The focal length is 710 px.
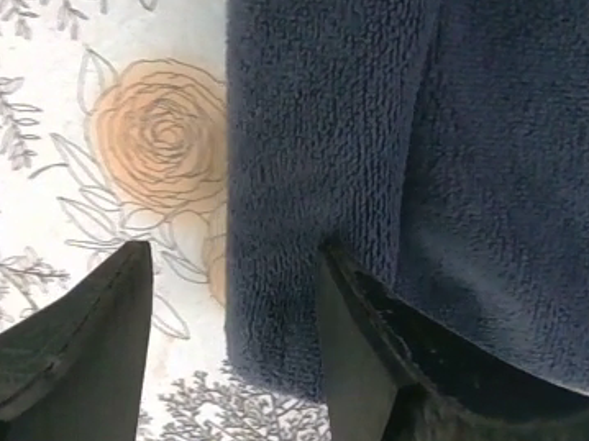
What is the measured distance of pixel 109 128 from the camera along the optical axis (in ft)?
0.564

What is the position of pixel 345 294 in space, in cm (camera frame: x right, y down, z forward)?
(0.8, 1.1, 11.3)

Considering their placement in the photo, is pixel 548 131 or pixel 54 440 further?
pixel 548 131

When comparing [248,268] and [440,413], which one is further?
[248,268]

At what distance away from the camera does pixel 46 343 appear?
3.51 inches

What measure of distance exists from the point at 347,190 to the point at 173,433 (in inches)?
4.09

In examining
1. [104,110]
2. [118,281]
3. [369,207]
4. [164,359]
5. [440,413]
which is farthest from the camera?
[164,359]

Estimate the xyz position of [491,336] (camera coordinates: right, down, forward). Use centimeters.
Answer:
(4.3, 2.5, 16.2)

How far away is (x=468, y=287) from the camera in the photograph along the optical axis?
0.159 meters

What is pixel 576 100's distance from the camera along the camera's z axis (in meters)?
0.140

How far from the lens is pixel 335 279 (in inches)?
4.75

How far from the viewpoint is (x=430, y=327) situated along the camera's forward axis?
9.9cm

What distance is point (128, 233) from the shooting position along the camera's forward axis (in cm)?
18.3

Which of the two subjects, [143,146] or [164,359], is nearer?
[143,146]

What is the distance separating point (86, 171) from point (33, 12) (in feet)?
0.135

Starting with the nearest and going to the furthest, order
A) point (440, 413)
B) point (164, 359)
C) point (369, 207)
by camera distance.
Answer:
point (440, 413) → point (369, 207) → point (164, 359)

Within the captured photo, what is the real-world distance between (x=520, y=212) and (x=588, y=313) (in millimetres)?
26

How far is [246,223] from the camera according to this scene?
0.487ft

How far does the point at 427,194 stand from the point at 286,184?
3.1 cm

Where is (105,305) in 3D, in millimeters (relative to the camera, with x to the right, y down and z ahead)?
(-28, 12, 103)

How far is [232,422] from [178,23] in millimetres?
109

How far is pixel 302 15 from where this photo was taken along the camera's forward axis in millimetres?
127

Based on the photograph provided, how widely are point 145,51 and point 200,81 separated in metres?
0.015
